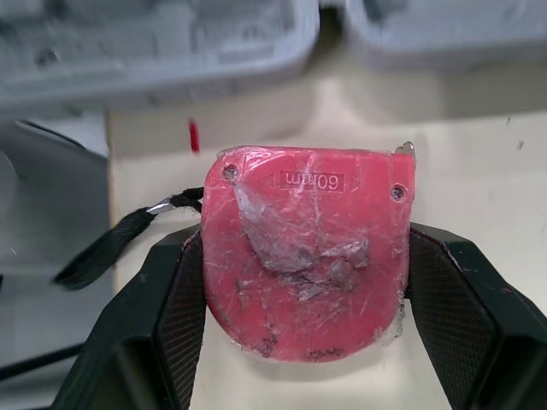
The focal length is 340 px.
The estimated depth of the red tape measure near (308, 265) from the camera is 8.5 cm.
The vector from the spot at pixel (314, 330) to the red tape measure near (308, 265) has a length of 1.7 cm.
In camera coordinates, the spot at pixel (445, 20) has a depth of 10.2 cm.
